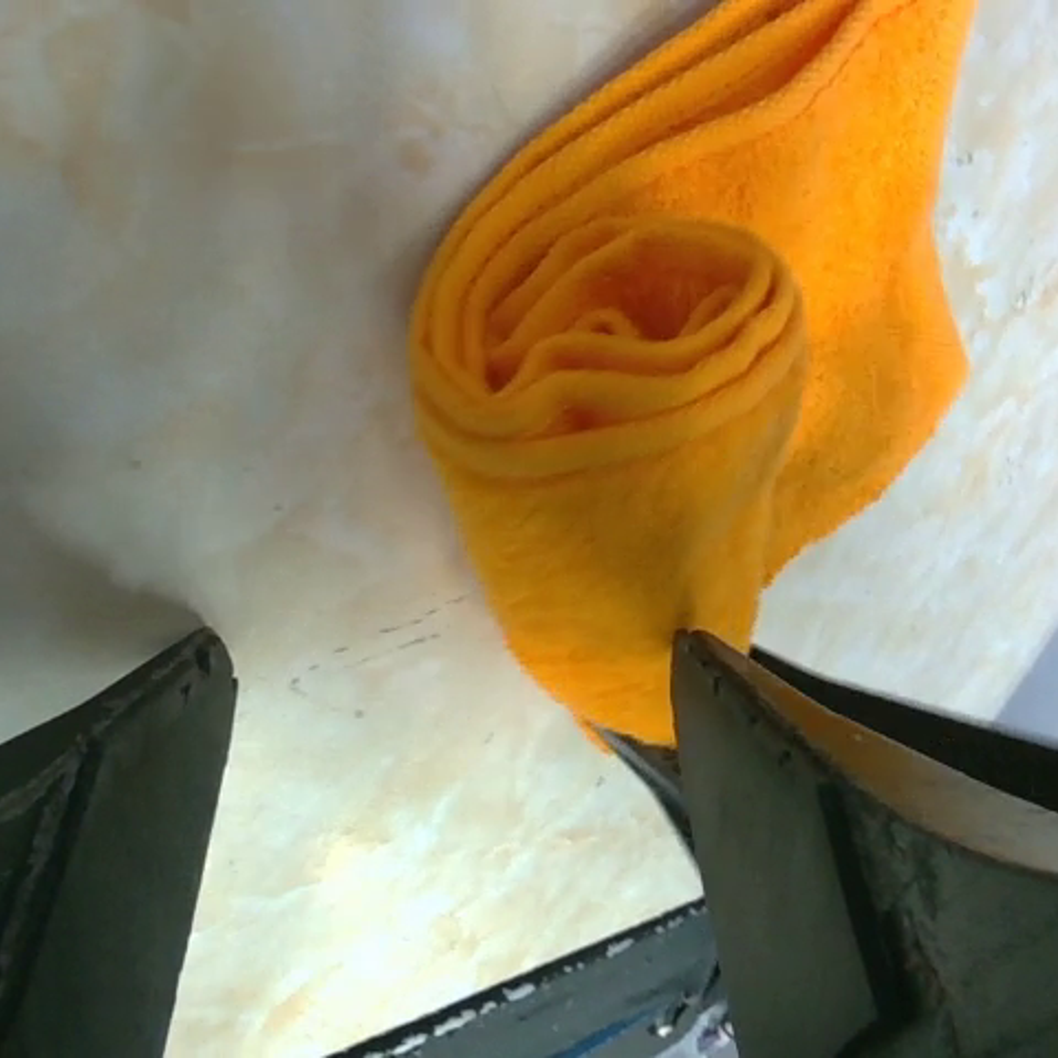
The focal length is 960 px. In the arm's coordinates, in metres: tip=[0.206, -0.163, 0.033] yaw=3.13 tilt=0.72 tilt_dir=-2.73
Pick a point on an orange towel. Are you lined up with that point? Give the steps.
Orange towel: at (644, 375)
Spot straight below the gripper: (357, 577)
Gap right in the image ≈ 0.026 m
Gap up in the image ≈ 0.043 m
Image right, in the arm's axes = (cos(yaw), sin(yaw)) = (cos(3.13), sin(3.13)) = (-1.000, 0.012)
Image up, in the arm's axes = (-sin(yaw), cos(yaw)) = (-0.012, -1.000)
Move = gap right × image right + gap up × image up = 0.026 × (-1.000, 0.012) + 0.043 × (-0.012, -1.000) = (-0.027, -0.043) m
Goal = tip + move = (0.206, -0.163) + (-0.027, -0.043) = (0.179, -0.206) m
Distance to move = √((-0.027)² + (-0.043)²) = 0.051 m
Lined up (within 0.02 m)? 0.051 ≥ 0.02, so no
